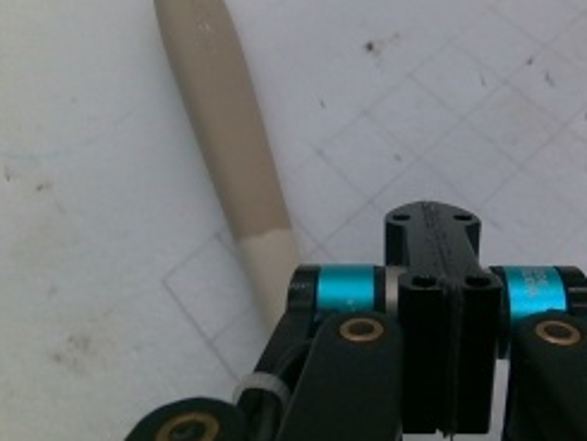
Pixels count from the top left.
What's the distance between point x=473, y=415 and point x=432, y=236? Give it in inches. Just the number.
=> 1.2
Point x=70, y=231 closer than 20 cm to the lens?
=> yes
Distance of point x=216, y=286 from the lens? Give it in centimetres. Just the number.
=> 15.1
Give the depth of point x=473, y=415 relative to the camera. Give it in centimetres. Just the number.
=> 7.6
